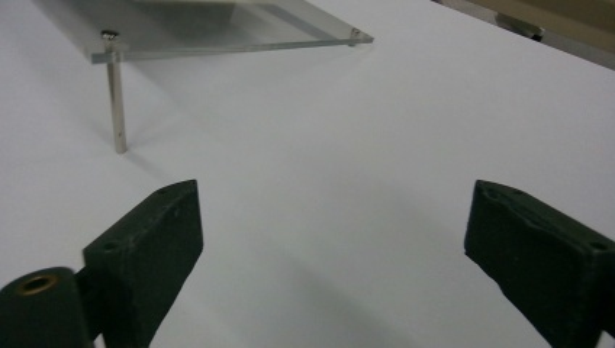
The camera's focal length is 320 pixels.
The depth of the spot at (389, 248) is 16.8 cm.
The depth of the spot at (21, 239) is 14.8 cm.
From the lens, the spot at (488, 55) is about 32.2 cm away.
